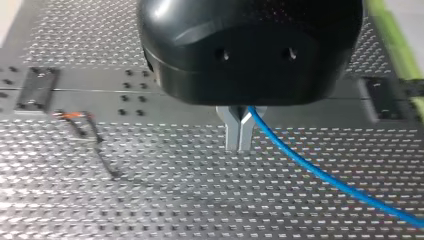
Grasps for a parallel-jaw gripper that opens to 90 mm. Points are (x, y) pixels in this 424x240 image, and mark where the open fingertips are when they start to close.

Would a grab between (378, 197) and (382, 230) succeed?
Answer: Yes

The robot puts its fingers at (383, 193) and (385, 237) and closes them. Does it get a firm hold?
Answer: Yes

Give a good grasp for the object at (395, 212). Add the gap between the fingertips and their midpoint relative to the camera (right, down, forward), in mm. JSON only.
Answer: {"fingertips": [[373, 196], [375, 227]], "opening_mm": 30, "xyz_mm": [148, 76, 283]}

